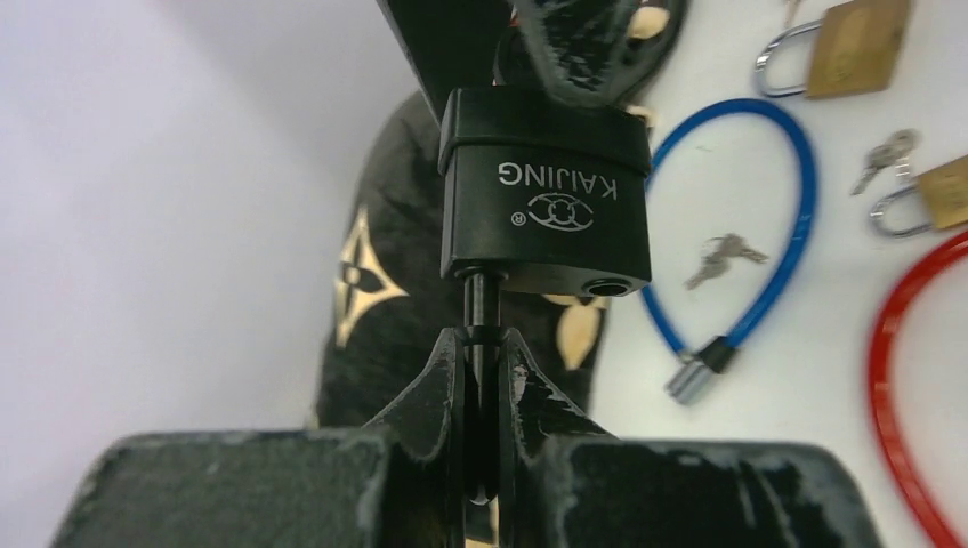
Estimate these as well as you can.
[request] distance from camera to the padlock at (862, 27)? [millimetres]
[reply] 328 mm from the camera.
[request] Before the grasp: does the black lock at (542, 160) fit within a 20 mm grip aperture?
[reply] nope
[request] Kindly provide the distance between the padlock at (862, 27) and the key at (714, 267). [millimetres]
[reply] Looks like 189 mm.
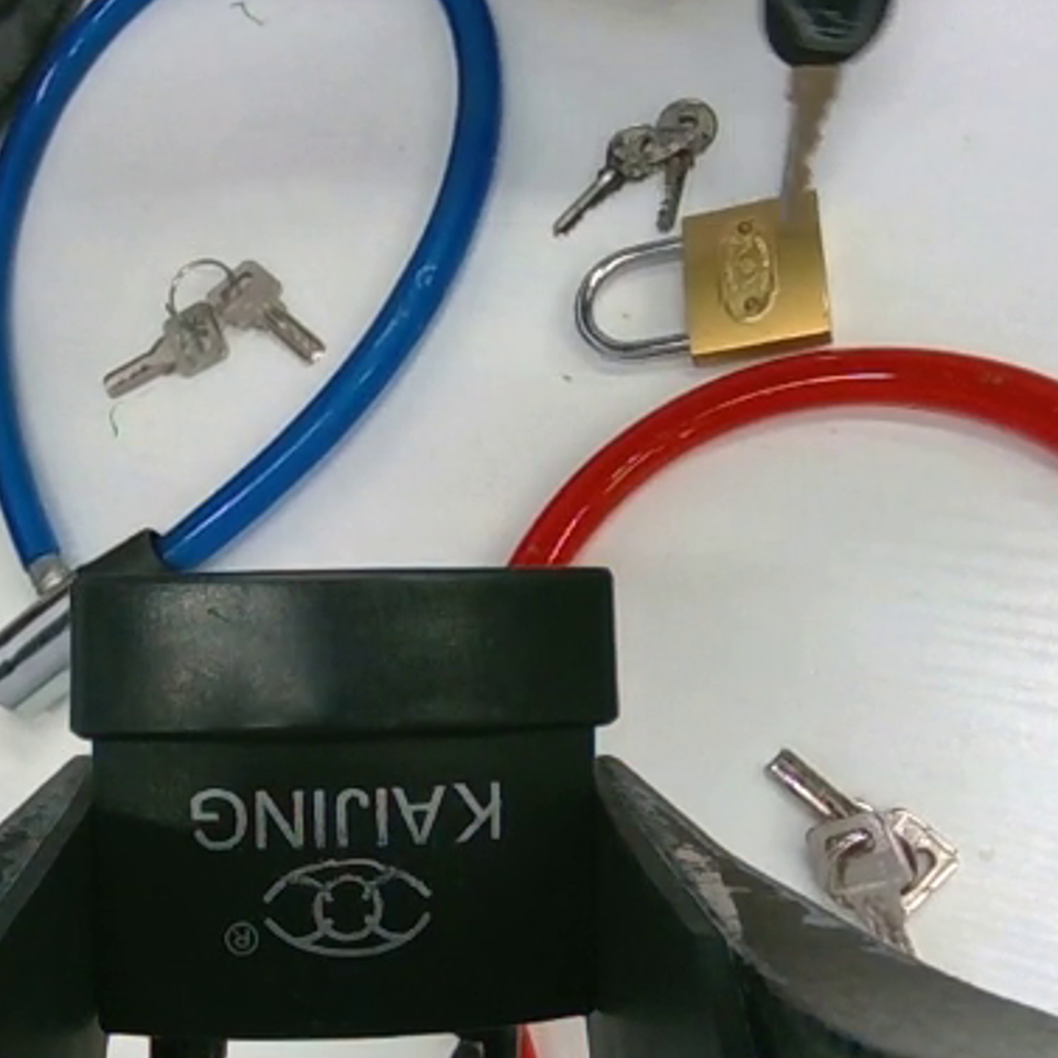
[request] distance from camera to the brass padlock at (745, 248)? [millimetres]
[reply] 278 mm from the camera.
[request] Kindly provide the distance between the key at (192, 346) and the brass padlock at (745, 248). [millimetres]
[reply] Looks like 153 mm.
